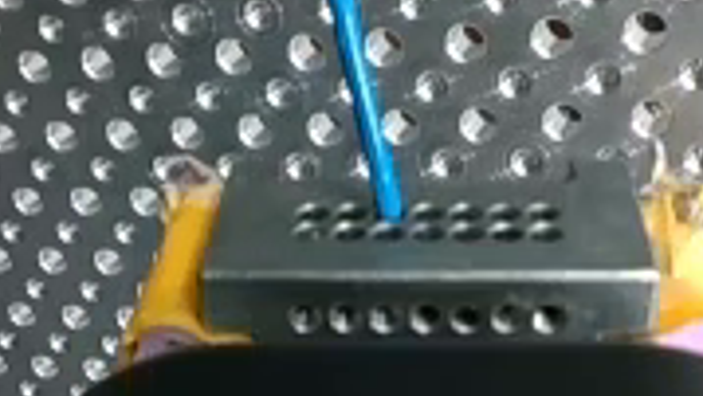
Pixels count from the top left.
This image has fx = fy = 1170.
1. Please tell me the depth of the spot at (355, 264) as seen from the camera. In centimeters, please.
11.2 cm
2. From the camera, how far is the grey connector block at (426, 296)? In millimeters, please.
110 mm
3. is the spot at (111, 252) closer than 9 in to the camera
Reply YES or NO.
NO
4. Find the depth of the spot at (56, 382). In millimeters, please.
382 mm
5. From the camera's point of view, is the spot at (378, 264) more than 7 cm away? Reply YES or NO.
YES
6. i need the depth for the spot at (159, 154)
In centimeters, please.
31.7 cm
